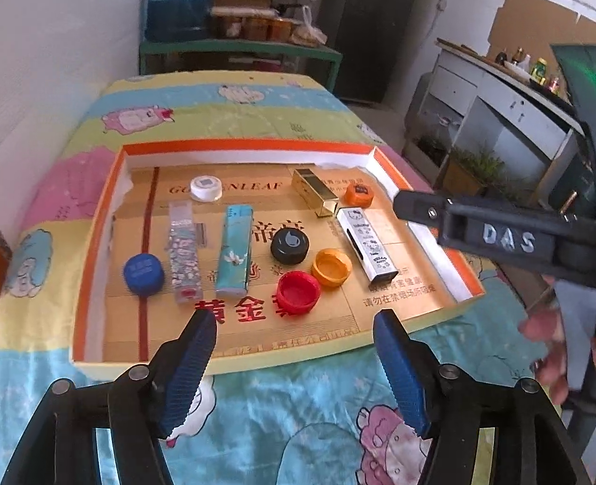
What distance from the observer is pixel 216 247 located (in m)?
0.22

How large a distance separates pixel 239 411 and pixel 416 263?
202mm

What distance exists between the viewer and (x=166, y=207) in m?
0.24

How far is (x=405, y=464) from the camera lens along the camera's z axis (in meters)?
0.14

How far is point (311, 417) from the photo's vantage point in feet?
0.50

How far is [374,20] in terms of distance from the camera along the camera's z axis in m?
1.65

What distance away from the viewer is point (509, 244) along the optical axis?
0.290 ft

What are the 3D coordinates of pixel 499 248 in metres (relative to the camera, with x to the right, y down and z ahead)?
(0.076, 0.003, 0.092)

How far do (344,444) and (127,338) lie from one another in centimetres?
15.2

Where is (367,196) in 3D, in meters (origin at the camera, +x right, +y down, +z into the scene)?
(0.071, -0.047, 0.293)

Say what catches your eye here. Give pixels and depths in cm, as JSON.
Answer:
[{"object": "glitter lighter", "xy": [183, 251], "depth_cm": 19.1}, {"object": "teal lighter", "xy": [235, 256], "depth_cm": 20.7}, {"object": "yellow-orange cap", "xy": [332, 266], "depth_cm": 23.0}, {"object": "white Hello Kitty lighter", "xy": [367, 246], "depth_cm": 24.3}, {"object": "orange cap", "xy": [359, 194], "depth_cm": 29.3}, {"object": "black cap", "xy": [289, 245], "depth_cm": 22.5}]

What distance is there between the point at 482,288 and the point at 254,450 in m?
0.21

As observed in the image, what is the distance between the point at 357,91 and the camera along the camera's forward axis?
2.10 meters

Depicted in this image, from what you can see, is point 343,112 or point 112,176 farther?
point 343,112

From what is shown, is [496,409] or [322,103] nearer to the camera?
[496,409]

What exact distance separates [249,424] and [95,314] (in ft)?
0.40

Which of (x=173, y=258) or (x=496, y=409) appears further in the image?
(x=173, y=258)

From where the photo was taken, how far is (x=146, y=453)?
4.5 centimetres
